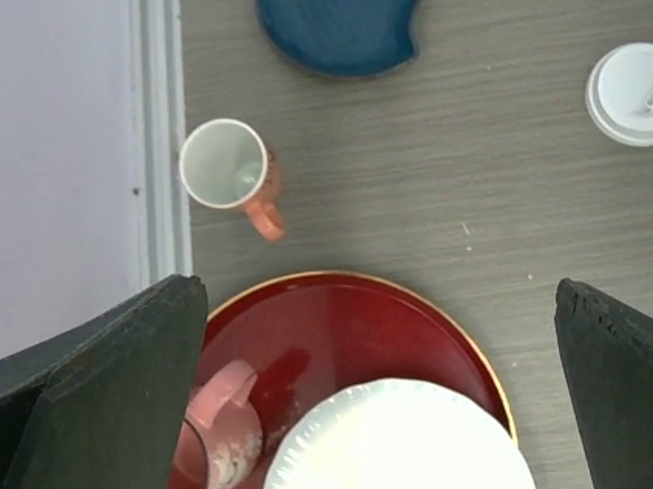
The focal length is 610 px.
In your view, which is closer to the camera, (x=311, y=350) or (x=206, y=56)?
(x=311, y=350)

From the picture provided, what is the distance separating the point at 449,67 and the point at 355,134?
4.08 inches

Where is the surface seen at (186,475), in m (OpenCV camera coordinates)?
(-0.092, 0.153, 0.421)

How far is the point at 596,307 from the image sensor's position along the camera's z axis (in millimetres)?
117

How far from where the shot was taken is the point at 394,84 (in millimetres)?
533

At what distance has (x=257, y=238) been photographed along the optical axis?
54.5cm

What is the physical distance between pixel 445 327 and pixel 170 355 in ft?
1.272

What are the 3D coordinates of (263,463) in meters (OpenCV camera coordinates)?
(-0.051, 0.181, 0.520)

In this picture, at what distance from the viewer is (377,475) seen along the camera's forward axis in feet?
1.583

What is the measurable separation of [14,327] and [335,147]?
28.1cm

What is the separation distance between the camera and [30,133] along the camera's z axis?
0.470 m

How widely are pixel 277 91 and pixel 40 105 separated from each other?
191mm

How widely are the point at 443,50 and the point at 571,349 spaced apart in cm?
44.4

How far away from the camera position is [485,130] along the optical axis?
51.2 cm

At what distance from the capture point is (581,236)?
487 millimetres

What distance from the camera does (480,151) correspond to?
0.511 meters

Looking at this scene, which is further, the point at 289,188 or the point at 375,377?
the point at 289,188

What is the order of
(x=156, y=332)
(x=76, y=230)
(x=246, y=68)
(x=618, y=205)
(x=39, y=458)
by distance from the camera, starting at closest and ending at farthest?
(x=39, y=458) < (x=156, y=332) < (x=618, y=205) < (x=76, y=230) < (x=246, y=68)

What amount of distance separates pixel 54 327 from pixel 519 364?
36.3 centimetres

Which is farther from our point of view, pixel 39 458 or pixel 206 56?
pixel 206 56

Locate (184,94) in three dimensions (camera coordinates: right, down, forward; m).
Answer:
(-0.131, -0.140, 0.575)

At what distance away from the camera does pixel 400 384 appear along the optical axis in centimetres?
46.2

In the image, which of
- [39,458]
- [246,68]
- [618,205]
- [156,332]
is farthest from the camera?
[246,68]
